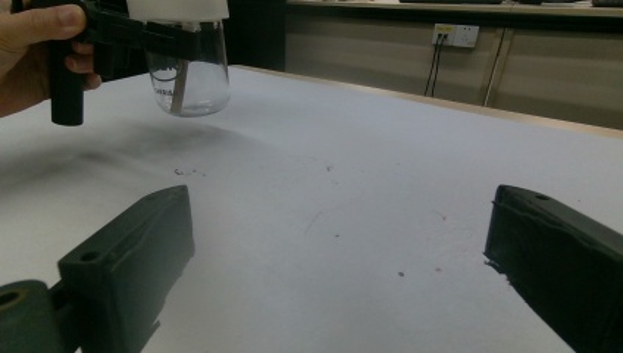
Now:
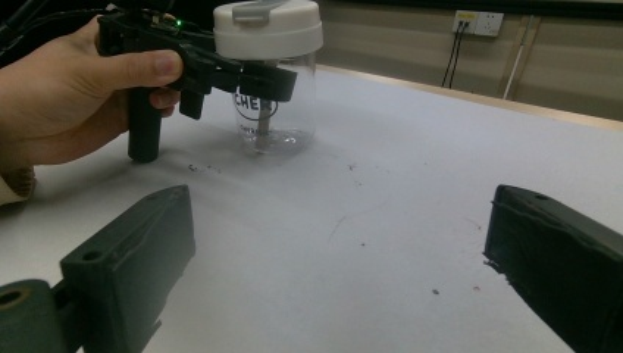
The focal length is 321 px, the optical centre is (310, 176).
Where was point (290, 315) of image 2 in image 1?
[269, 299]
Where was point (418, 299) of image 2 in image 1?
[386, 281]
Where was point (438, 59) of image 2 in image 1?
[419, 70]
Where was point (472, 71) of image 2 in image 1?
[452, 80]
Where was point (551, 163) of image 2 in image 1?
[513, 161]
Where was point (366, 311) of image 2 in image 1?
[339, 292]
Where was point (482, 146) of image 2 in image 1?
[451, 147]
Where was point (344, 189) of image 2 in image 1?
[322, 188]
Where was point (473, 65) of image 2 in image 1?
[453, 75]
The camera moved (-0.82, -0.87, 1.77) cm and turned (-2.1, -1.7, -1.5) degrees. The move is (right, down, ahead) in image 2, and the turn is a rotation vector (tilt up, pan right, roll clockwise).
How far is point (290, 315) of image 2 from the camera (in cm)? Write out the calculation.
Same point in image 1: (269, 299)
Lens distortion: small
Without the rotation = (269, 299) rotated by (2.1, 1.7, 1.5) degrees = (276, 284)
Parallax in y = 284 - 315 = -31 px
Pixels from centre = 284 - 176 = 108 px
Depth = (focal length × move down - pixels from centre × move ahead) / parallax = (321 × (-0.87) - 108 × 1.77) / (-31) = (-279.27 - 191.16) / (-31) = -470.43 / (-31) = 15.2 cm
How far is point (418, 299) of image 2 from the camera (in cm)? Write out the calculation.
Same point in image 1: (386, 281)
Lens distortion: small
Without the rotation = (386, 281) rotated by (2.1, 1.7, 1.5) degrees = (393, 271)
Parallax in y = 271 - 299 = -28 px
Pixels from centre = 271 - 176 = 95 px
Depth = (focal length × move down - pixels from centre × move ahead) / parallax = (321 × (-0.87) - 95 × 1.77) / (-28) = (-279.27 - 168.15) / (-28) = -447.42 / (-28) = 16.0 cm
